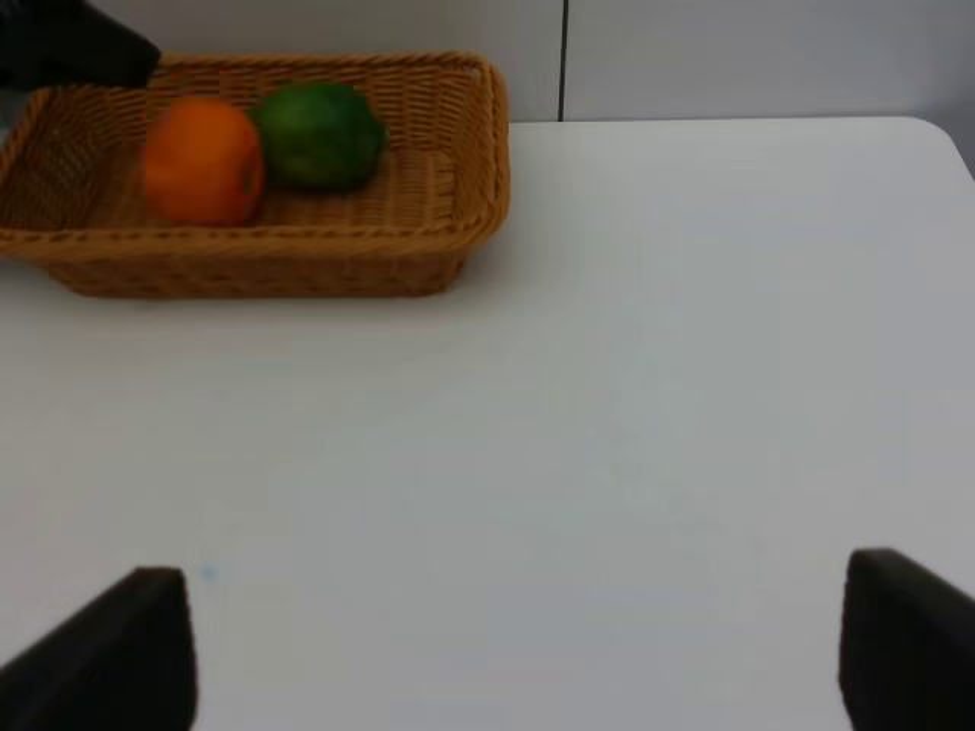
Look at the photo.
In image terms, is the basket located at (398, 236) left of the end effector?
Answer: Yes
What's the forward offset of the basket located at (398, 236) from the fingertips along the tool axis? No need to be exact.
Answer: The basket located at (398, 236) is 39 cm ahead.
